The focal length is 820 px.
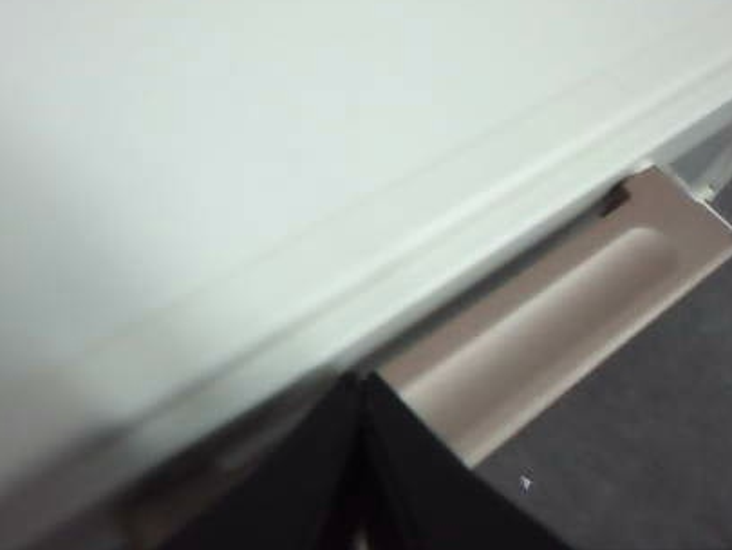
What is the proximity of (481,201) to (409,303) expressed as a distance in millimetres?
24

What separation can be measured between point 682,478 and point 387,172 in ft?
0.888

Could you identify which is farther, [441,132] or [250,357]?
[441,132]

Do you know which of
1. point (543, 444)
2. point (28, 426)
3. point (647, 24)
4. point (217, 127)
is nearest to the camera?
point (28, 426)

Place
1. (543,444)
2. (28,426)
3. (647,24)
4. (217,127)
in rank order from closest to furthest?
(28,426) < (217,127) < (647,24) < (543,444)

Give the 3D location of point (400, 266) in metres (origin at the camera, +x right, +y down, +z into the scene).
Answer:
(0.006, -0.001, 0.136)

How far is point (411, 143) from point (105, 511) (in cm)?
7.8

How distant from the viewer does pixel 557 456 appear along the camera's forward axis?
349mm

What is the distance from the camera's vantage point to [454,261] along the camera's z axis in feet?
0.458

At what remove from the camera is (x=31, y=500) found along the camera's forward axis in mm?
110

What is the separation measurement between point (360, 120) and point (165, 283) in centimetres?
4.7

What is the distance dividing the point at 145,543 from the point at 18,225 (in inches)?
2.01

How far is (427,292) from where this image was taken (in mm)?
136

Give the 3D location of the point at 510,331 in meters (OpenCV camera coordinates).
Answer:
(0.025, 0.010, 0.146)

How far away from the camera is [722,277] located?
0.418 m

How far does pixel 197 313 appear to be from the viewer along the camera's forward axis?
0.404 feet

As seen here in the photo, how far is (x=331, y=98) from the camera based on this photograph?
0.147 m

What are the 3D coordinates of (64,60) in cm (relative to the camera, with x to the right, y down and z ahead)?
(-5.2, -3.7, 14.0)

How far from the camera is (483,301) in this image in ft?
0.482

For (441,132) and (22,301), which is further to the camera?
(441,132)

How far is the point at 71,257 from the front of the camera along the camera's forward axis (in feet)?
0.405

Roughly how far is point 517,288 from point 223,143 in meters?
0.059

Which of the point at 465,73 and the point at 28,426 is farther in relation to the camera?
the point at 465,73
